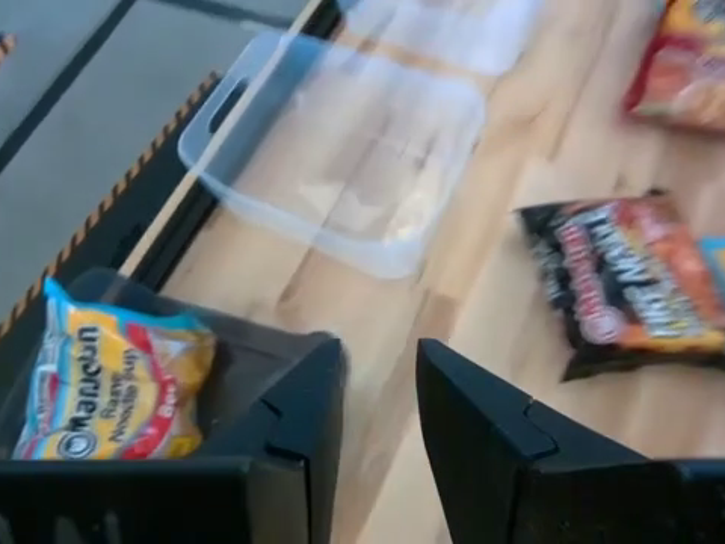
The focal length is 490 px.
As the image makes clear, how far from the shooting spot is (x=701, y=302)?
0.327 m

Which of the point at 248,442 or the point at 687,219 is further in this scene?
the point at 687,219

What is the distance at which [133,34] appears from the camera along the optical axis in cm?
174.1

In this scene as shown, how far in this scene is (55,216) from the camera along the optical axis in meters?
1.443

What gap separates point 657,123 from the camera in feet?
1.403

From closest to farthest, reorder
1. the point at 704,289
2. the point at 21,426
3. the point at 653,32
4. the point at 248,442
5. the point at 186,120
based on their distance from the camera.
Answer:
1. the point at 248,442
2. the point at 21,426
3. the point at 704,289
4. the point at 653,32
5. the point at 186,120

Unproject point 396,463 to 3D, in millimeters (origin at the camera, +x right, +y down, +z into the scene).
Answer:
(23, 131, 336)

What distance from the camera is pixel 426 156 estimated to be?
438 millimetres

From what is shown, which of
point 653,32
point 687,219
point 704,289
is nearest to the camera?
point 704,289

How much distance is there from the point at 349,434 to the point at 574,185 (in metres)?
0.272

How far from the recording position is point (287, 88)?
451mm

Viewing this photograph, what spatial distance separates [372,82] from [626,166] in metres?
0.238

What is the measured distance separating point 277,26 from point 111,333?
65.53 inches

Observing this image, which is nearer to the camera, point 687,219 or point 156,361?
point 156,361

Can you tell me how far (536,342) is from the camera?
0.364 meters

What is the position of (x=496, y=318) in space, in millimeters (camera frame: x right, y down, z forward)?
(100, 35, 374)

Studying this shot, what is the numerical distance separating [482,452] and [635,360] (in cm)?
30.4

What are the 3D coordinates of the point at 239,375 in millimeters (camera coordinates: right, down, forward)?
(-94, 79, 367)

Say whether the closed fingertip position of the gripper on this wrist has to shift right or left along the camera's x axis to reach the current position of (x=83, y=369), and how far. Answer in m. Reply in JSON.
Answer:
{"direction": "left", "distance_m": 0.172}

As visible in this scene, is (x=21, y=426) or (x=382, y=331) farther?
(x=382, y=331)

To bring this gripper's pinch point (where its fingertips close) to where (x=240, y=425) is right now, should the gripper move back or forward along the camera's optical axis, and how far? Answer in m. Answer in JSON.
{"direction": "back", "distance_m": 0.044}

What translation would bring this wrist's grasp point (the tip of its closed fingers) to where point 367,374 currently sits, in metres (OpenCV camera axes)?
(0.000, 0.055, 0.253)

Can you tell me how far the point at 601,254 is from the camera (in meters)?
0.345

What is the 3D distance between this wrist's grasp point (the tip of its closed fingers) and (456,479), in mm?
34

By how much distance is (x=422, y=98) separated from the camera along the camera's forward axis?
46.5cm

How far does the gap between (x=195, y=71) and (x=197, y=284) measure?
148.1 centimetres

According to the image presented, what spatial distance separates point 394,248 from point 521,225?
3.90 inches
